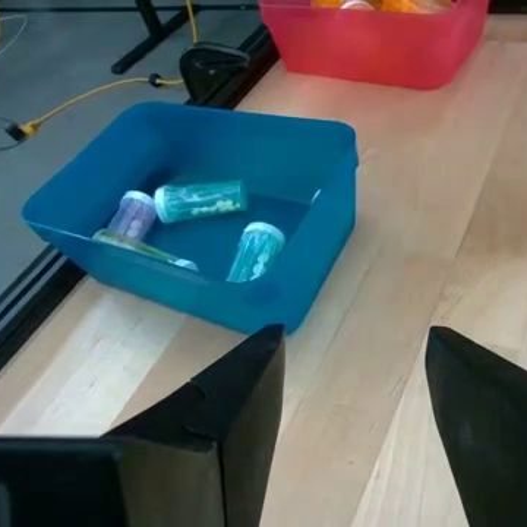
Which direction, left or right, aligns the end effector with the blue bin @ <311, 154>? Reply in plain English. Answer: Should be left.
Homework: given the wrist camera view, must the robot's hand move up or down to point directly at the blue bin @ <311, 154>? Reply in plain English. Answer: The gripper should go up.
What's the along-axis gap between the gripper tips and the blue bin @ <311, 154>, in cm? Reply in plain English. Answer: Something like 22.1 cm.
